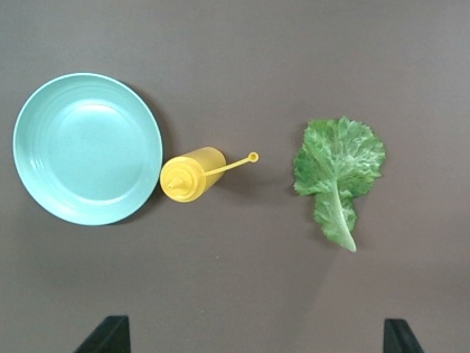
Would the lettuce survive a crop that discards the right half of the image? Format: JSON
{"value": "no"}
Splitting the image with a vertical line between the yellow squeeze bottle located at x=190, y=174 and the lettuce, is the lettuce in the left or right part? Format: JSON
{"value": "right"}
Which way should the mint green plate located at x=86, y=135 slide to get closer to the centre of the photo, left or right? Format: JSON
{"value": "right"}
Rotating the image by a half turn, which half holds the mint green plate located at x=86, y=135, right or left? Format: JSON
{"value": "right"}
